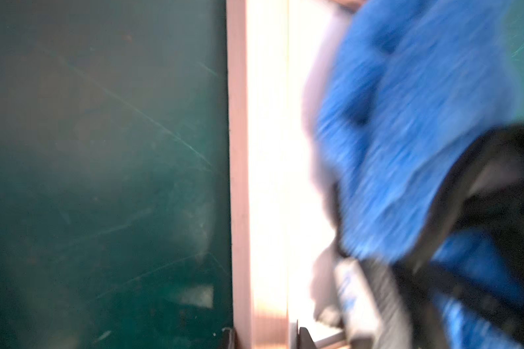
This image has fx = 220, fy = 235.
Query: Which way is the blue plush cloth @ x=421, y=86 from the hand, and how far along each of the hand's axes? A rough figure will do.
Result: right 5cm, up 9cm, forward 1cm
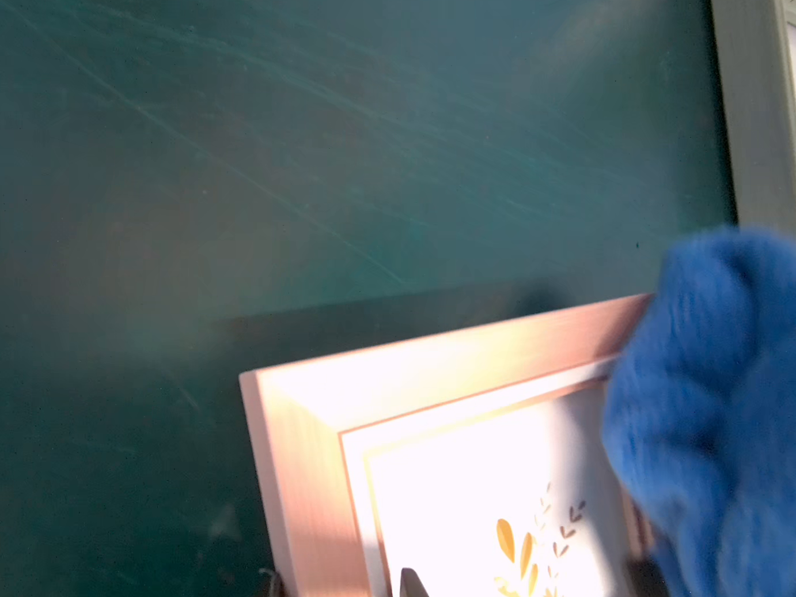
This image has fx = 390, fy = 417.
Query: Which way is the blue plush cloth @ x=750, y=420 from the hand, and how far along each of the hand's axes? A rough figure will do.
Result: right 11cm, up 3cm, forward 2cm
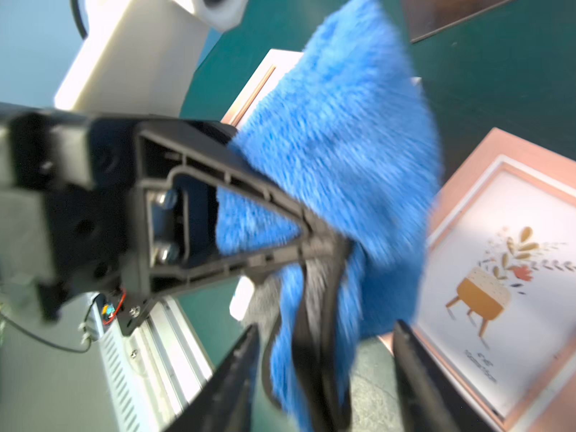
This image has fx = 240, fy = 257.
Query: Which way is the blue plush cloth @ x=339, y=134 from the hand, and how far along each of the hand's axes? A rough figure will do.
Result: right 1cm, up 7cm, forward 2cm
